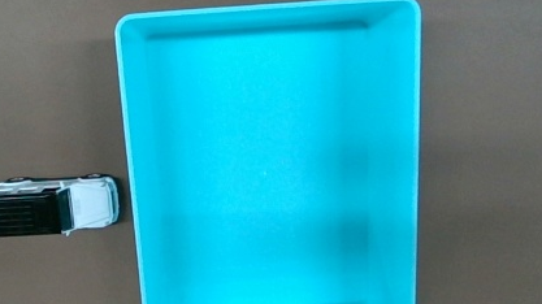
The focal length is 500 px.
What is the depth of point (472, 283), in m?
0.473
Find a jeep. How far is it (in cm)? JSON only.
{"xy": [53, 209], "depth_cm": 40.8}
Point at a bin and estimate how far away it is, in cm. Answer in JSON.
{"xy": [273, 186], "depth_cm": 45.9}
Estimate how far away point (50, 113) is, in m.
0.446
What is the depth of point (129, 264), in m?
0.474
